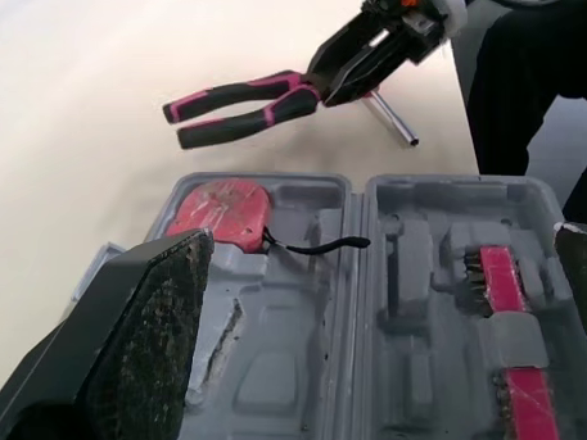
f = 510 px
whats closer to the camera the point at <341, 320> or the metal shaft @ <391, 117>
point at <341, 320>
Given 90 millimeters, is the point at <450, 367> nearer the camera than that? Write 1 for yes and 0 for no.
0
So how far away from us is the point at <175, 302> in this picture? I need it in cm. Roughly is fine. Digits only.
8
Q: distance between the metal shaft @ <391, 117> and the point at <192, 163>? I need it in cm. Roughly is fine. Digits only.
16
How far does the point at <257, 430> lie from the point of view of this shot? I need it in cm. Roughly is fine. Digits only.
23
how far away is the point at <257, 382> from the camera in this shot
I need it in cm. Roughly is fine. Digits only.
24
